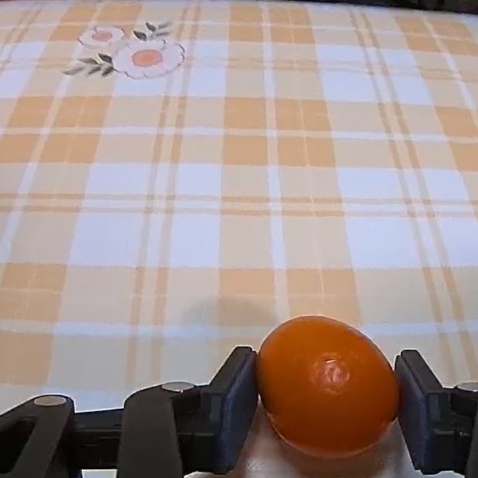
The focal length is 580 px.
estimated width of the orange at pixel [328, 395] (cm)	3.3
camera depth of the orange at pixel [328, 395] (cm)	13.5
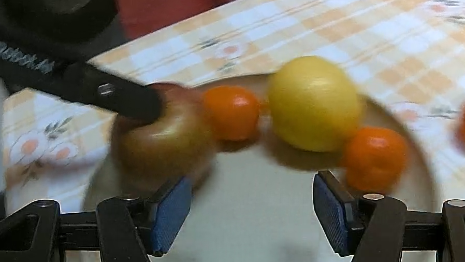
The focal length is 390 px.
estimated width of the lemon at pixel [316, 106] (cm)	5.8
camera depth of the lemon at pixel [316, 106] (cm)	21.5
